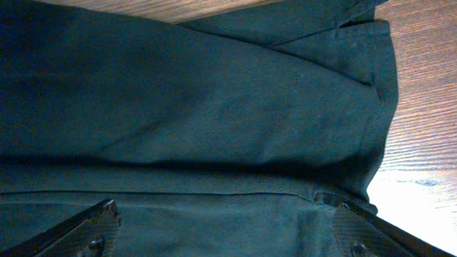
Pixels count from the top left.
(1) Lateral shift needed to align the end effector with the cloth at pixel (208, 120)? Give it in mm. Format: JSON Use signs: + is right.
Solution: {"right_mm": -16}
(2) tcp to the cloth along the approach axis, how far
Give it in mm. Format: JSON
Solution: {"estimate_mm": 119}
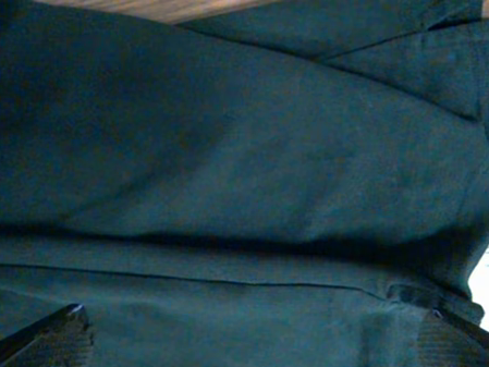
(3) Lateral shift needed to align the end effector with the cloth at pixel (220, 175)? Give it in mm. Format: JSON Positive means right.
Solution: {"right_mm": -21}
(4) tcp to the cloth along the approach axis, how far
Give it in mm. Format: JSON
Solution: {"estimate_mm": 119}
